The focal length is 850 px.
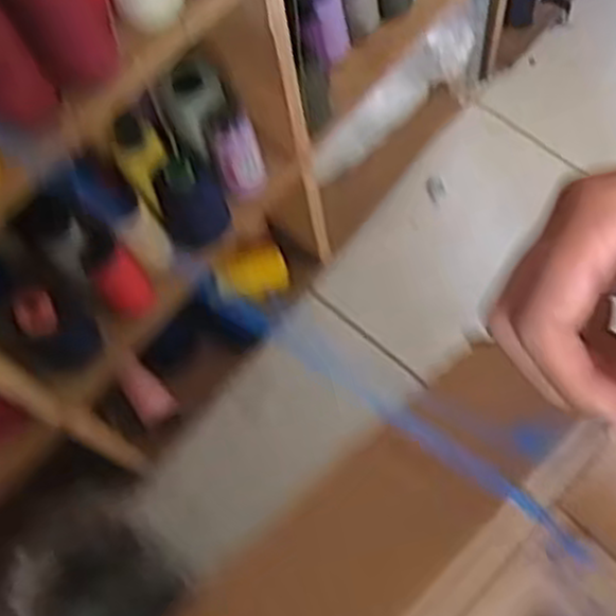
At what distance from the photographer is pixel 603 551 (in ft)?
2.010

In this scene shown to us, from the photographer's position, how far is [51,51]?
517mm

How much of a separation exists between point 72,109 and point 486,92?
85.8 cm

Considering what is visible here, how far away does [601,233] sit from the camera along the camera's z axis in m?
0.253

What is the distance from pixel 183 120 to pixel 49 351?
0.783 feet

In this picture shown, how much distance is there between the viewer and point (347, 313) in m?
1.200

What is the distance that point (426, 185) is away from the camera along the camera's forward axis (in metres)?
1.228

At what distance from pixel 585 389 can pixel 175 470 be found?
2.822 ft

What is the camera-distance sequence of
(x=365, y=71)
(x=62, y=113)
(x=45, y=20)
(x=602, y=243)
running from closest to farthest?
(x=602, y=243)
(x=45, y=20)
(x=62, y=113)
(x=365, y=71)

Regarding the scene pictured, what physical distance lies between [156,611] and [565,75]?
37.59 inches

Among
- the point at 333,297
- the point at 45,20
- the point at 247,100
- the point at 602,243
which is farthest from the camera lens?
the point at 333,297

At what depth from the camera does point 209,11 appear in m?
0.589

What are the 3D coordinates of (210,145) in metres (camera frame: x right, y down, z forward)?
(-0.092, -0.157, 0.809)

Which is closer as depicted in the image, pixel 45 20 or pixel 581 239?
pixel 581 239

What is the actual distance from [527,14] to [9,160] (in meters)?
0.938

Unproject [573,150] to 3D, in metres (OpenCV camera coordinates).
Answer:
(0.417, -0.248, 1.278)

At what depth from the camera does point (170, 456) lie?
1.073 metres

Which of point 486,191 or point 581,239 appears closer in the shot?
point 581,239

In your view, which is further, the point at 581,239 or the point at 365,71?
the point at 365,71

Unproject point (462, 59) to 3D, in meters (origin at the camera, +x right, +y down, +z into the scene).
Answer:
(0.200, -0.322, 1.052)

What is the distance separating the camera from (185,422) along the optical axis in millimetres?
1080

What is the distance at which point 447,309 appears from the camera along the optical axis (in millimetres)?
1234

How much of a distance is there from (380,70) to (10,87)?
0.497 meters
